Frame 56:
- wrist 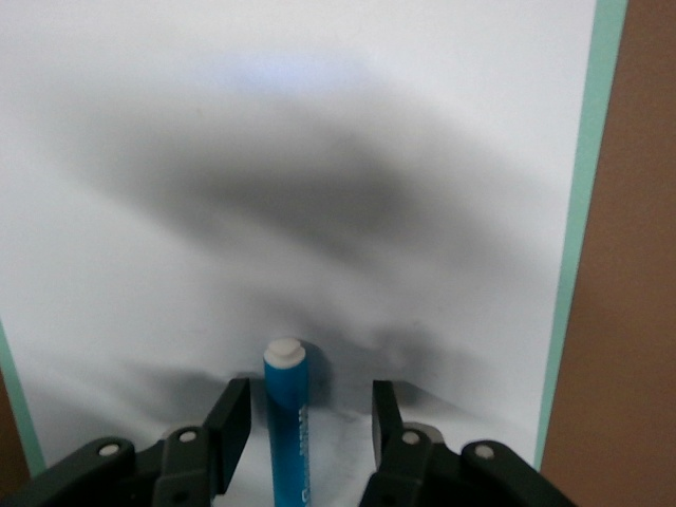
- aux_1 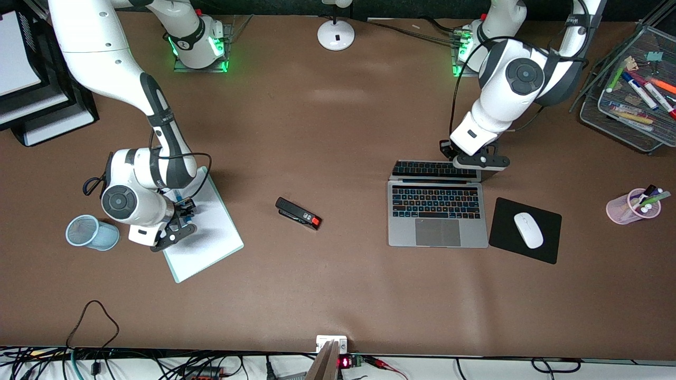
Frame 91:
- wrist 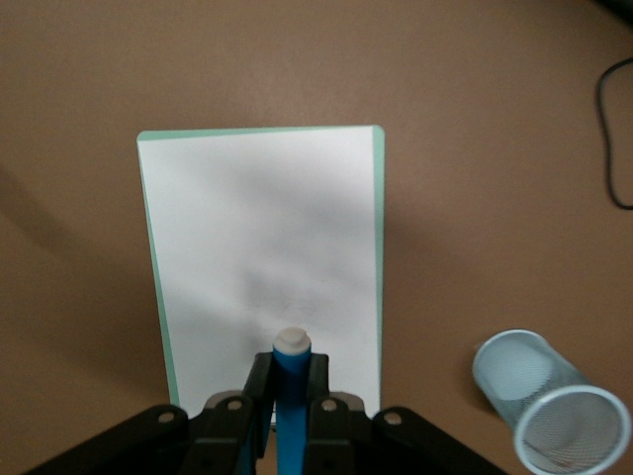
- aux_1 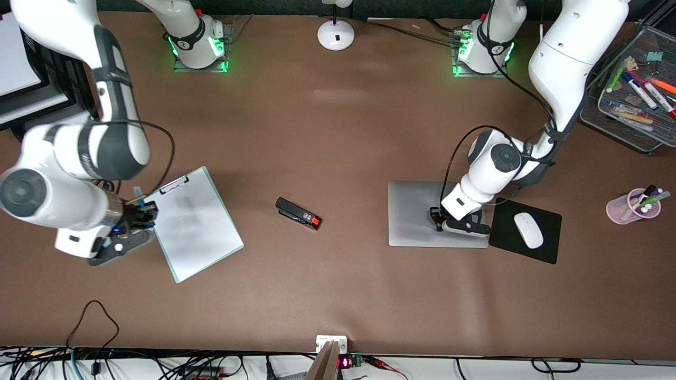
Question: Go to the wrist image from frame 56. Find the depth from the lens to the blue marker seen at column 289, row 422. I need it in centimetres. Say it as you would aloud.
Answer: fifteen centimetres

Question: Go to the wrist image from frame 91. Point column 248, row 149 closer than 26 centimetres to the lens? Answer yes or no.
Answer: no

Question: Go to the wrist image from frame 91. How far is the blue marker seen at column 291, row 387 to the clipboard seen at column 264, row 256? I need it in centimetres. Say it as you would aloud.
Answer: twenty-three centimetres

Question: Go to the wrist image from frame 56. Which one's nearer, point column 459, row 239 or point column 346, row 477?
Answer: point column 459, row 239

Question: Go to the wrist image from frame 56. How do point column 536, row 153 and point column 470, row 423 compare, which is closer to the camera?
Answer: point column 536, row 153

